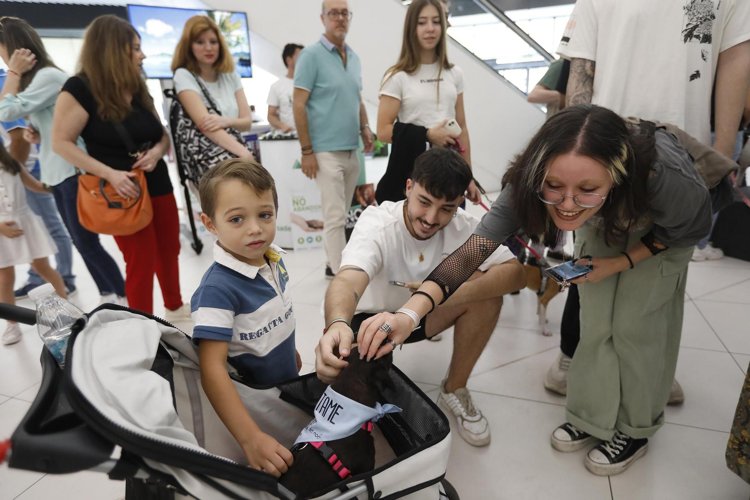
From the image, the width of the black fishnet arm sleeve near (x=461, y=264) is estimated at 9cm.
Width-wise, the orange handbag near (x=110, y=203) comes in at 33cm.
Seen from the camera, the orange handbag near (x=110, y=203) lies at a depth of 227cm.
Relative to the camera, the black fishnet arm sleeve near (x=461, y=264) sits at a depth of 167cm.
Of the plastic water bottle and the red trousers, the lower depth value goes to the plastic water bottle.
